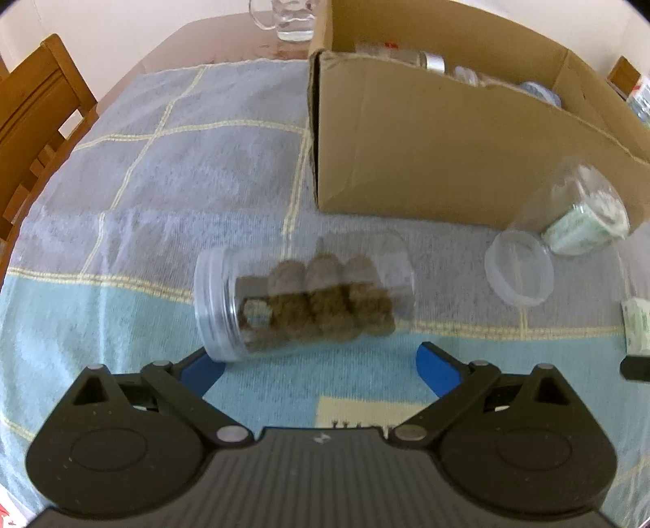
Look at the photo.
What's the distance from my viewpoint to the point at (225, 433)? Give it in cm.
Roughly 5.8 cm from the viewpoint.
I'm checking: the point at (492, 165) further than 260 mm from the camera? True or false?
false
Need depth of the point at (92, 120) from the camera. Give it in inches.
Depth: 10.2 in.
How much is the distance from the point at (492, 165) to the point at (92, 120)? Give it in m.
Around 0.418 m.
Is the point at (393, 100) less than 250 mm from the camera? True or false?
true
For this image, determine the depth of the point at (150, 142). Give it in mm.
The depth is 224 mm.
